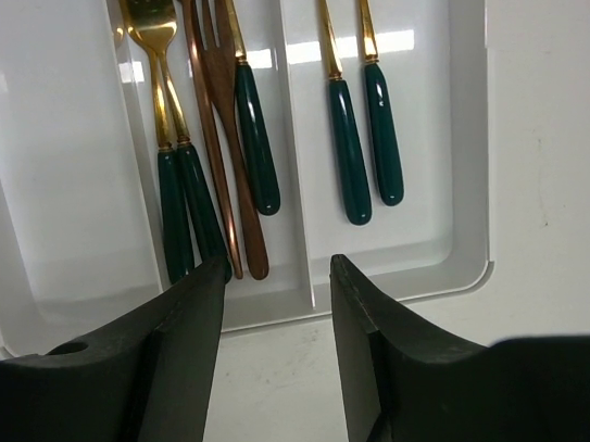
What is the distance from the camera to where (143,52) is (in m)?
0.220

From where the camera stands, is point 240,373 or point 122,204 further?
point 240,373

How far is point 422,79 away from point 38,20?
0.680 feet

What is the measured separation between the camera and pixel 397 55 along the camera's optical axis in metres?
0.242

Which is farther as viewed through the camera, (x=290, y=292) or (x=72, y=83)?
(x=290, y=292)

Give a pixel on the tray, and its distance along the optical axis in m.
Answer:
[51, 163], 0.228 m

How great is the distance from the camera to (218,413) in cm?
29.1

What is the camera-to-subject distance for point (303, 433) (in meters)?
0.305

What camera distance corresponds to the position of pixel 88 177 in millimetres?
233

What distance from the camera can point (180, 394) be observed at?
0.086 meters

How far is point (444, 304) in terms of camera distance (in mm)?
296

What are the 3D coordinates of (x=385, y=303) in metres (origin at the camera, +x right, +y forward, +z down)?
(0.021, 0.100, 0.019)

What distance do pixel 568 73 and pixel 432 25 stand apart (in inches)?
3.86

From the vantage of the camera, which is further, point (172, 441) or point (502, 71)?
point (502, 71)

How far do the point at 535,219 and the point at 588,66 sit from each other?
102 millimetres

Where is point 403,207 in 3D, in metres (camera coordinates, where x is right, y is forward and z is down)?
(0.067, 0.267, -0.008)

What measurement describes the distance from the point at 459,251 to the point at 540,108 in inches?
4.11

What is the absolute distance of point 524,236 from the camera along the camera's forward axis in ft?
0.956
